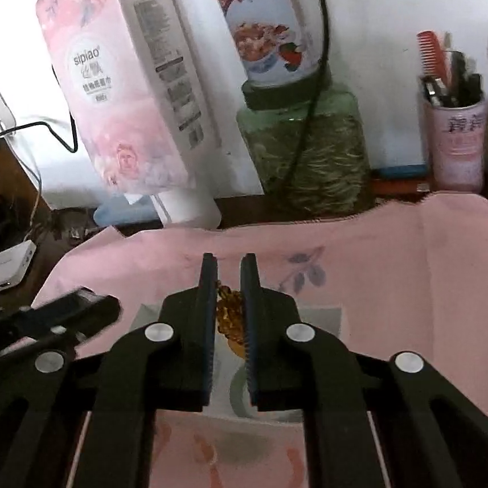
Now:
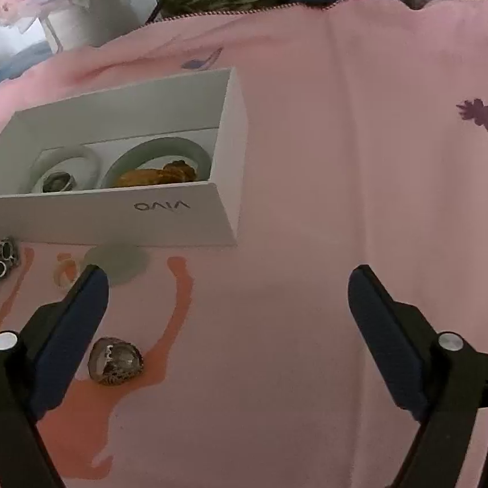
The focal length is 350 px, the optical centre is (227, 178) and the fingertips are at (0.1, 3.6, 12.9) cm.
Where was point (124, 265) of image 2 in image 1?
[252, 452]
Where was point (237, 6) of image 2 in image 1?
[339, 206]
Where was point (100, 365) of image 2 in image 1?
out of view
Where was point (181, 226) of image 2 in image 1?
[296, 425]
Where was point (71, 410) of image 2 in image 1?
out of view
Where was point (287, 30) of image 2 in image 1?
[383, 229]
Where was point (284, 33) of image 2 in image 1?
[381, 232]
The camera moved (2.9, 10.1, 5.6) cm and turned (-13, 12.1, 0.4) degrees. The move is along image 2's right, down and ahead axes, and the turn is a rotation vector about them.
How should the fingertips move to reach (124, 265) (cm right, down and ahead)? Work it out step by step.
In image 1: (252, 452)
Lens distortion: too large to triangulate
Estimated depth ≈ 17.8 cm
Right of the camera ≈ -5.5 cm
Down from the camera ≈ 4.7 cm
Offset = (right, down, depth) - fingertips = (-5.5, 4.7, 17.8) - (0.1, 3.6, 12.9) = (-5.6, 1.1, 4.9) cm
Would the fingertips close on that exact spot? no
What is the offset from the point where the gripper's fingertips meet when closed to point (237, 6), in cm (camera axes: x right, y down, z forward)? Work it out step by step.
In image 1: (339, 206)
Lens distortion: too large to triangulate
Estimated depth ≈ 28.1 cm
Right of the camera ≈ 0.9 cm
Down from the camera ≈ -15.1 cm
Offset = (right, down, depth) - fingertips = (0.9, -15.1, 28.1) - (0.1, 3.6, 12.9) = (0.8, -18.7, 15.2) cm
Would the fingertips close on that exact spot? no
